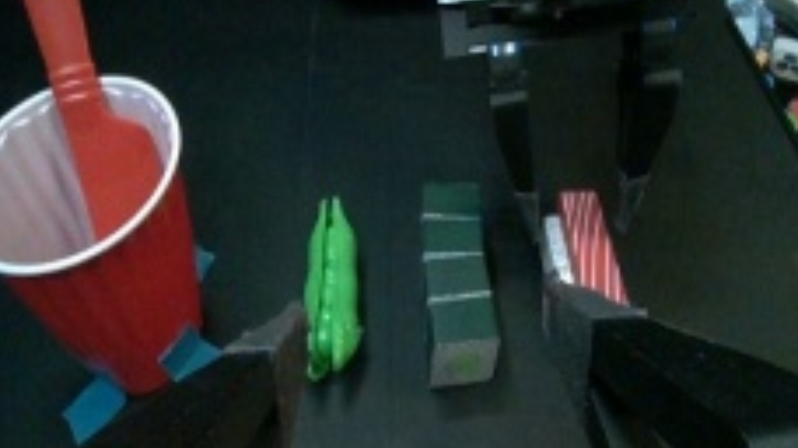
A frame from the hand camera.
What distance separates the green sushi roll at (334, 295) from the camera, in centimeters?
34.6 centimeters.
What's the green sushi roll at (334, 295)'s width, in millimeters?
36 millimeters.
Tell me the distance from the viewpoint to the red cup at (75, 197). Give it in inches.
12.7 inches.
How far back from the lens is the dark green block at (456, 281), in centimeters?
33.7 centimeters.
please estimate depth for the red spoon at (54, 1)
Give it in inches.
11.1 inches.
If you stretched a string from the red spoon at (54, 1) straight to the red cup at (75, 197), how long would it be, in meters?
0.086 meters.
